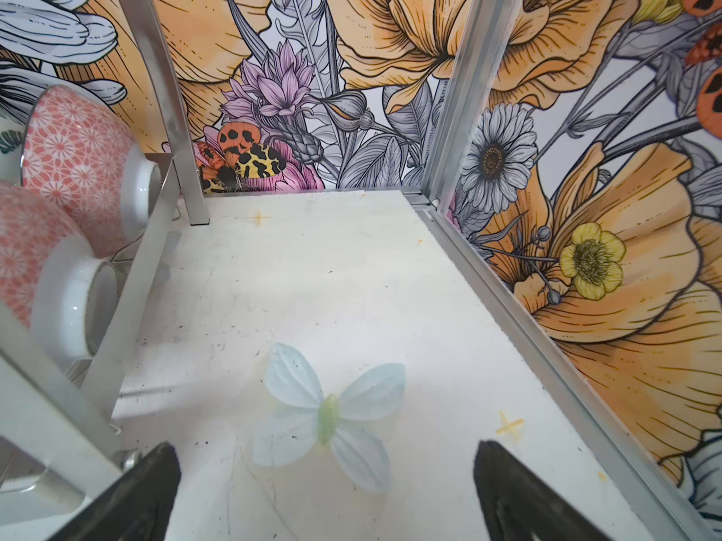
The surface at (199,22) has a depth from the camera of 12.1 inches.
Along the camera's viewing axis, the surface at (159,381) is 7.5 inches out.
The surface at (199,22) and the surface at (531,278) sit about 17.3 inches from each other.
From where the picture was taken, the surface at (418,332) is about 10.3 inches away.
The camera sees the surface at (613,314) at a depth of 11.4 inches.
